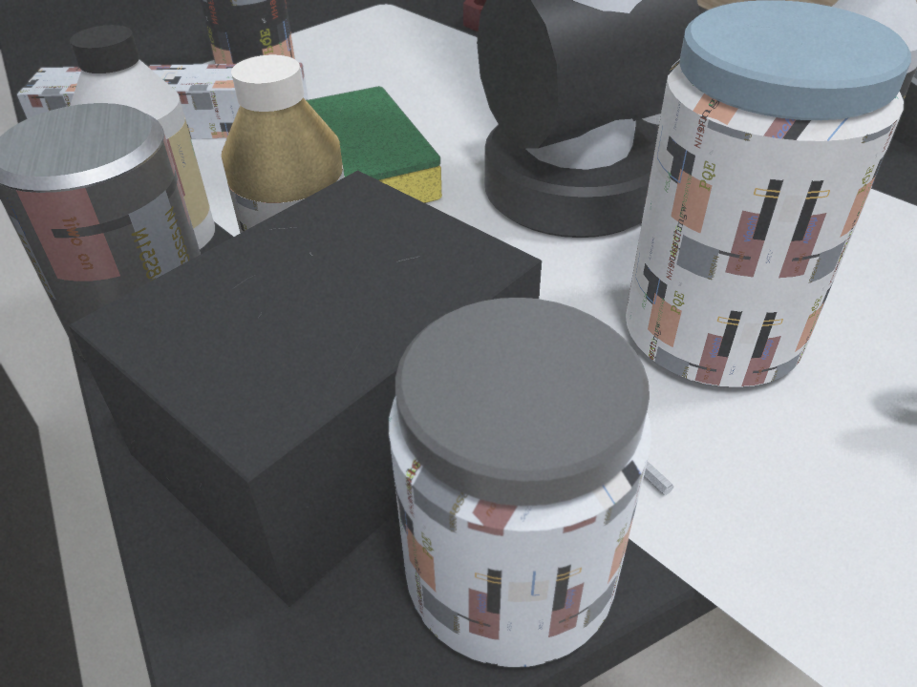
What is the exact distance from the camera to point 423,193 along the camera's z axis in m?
0.48

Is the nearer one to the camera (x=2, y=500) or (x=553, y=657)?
(x=553, y=657)

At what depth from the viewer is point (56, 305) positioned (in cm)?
36.3

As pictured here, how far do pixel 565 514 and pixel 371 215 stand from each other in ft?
0.59

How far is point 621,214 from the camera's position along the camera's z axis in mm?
451

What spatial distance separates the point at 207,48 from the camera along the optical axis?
0.68 m

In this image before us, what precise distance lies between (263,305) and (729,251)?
0.19m

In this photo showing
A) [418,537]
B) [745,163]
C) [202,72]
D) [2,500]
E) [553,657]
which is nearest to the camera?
[418,537]

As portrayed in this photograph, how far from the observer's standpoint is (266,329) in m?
0.29

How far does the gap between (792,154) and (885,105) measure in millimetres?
38

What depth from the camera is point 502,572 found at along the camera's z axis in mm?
224

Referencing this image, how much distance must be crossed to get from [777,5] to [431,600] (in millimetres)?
274

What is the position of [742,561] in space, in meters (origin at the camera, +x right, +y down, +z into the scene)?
(0.112, 0.086, 0.301)

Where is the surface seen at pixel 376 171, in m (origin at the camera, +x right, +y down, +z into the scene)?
(-0.049, -0.104, 0.463)

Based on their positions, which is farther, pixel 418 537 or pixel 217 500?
pixel 217 500

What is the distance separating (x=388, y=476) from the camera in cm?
30.1

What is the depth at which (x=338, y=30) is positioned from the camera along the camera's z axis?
0.71m

